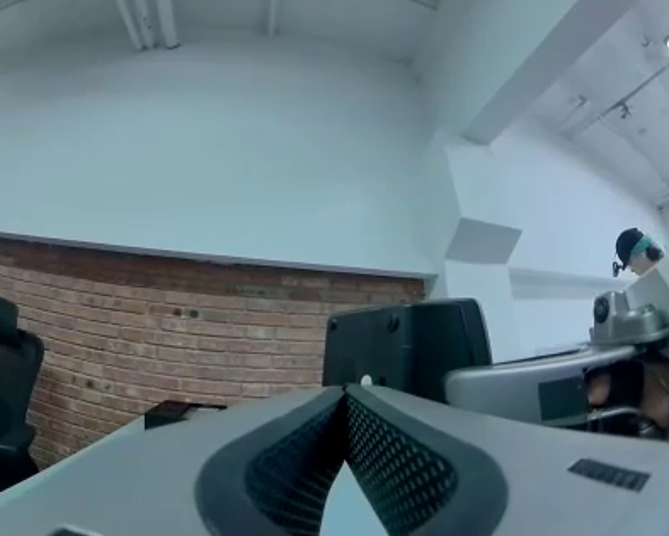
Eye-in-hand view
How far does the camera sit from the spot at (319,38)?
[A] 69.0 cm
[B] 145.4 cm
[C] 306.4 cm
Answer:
B
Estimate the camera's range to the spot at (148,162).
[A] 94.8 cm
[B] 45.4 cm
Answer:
A
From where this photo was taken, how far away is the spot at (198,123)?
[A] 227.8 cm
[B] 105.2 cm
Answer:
B
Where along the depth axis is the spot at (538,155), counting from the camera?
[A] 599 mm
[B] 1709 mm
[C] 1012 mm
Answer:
B
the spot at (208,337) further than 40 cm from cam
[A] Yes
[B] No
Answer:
A
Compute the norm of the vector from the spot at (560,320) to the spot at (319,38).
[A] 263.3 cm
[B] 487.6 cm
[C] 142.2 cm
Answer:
A
